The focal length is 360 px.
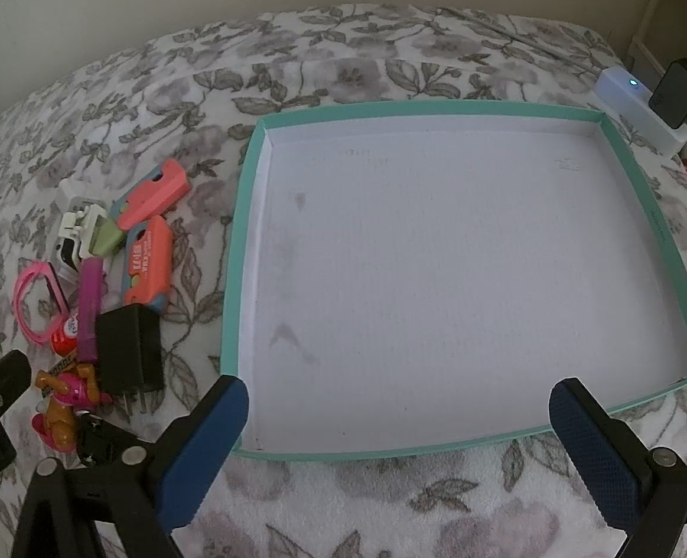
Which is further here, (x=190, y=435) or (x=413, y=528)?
(x=413, y=528)

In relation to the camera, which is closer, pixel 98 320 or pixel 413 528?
pixel 413 528

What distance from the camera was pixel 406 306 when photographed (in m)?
0.21

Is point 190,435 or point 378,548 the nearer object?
point 190,435

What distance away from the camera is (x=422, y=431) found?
0.588ft

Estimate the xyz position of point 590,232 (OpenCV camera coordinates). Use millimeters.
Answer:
(174, -33, 214)

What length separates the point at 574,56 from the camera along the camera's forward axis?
1.034 feet

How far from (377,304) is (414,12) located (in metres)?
0.40

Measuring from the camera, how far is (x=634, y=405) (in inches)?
5.79

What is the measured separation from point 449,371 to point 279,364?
9.6 centimetres

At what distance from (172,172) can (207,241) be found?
71 millimetres

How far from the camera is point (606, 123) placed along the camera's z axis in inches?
8.99

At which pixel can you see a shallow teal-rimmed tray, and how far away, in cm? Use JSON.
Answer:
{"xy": [673, 260], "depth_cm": 17.4}

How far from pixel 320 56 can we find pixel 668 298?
0.39 metres

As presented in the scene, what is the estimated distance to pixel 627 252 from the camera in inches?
8.03

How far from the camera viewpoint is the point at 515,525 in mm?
148

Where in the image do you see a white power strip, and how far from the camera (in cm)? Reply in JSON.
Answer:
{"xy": [638, 110], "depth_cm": 24.4}

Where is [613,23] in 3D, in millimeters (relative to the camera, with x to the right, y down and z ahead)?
(408, -411, 346)

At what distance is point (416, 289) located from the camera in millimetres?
213
